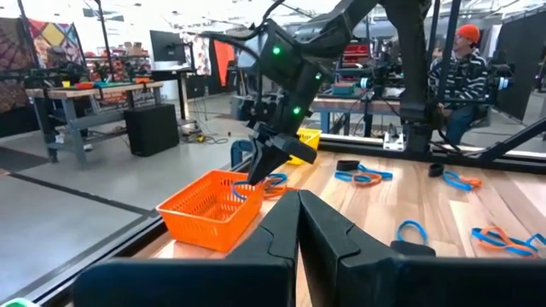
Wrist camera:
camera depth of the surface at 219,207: 0.488 m
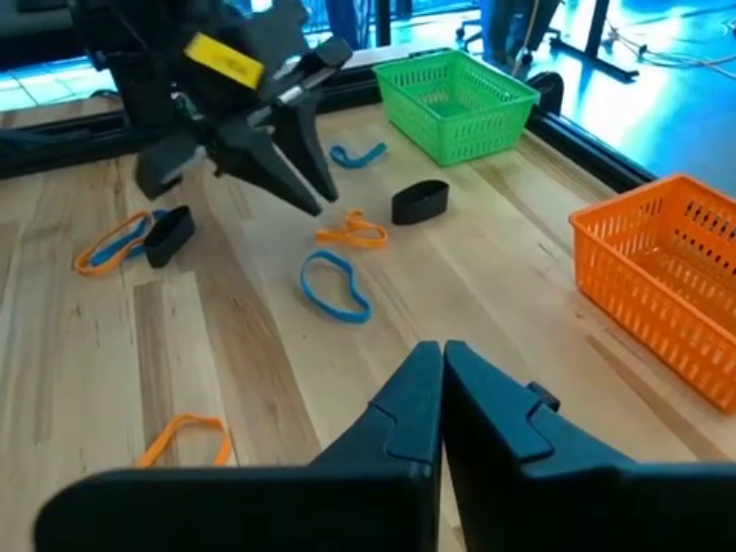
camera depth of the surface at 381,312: 0.343 m
